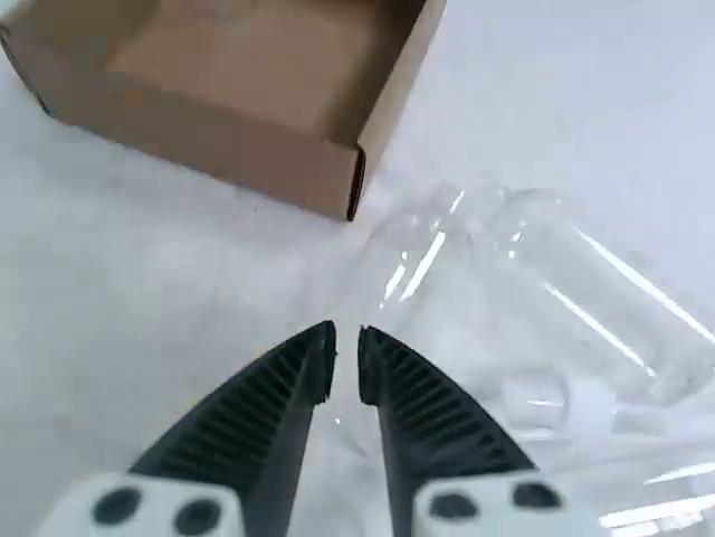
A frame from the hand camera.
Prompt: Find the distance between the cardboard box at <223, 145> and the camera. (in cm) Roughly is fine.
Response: Estimated at 21 cm.

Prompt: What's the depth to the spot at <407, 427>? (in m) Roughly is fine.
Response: The spot at <407, 427> sits about 0.10 m away.

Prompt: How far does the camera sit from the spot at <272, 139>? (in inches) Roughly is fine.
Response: 8 in, roughly.

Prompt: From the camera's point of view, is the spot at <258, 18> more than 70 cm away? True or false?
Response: False

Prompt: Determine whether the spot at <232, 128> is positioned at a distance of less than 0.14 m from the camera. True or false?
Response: False

